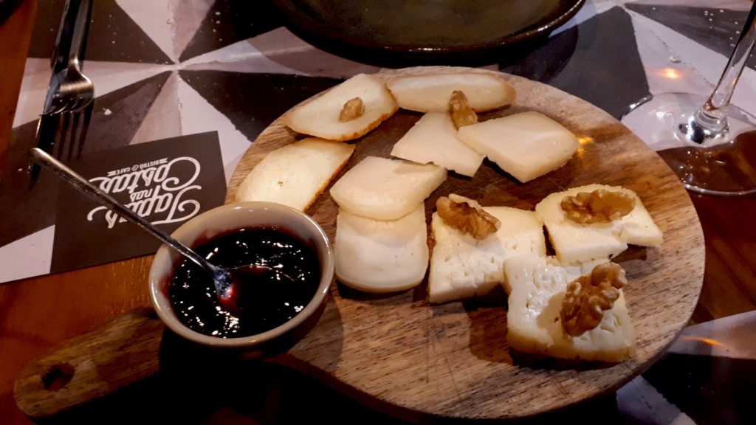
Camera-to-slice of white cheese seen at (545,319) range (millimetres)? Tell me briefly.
I'd estimate 270 mm.
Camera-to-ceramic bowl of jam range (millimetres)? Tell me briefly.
I'd estimate 262 mm.
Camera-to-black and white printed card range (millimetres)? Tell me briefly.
I'd estimate 363 mm.
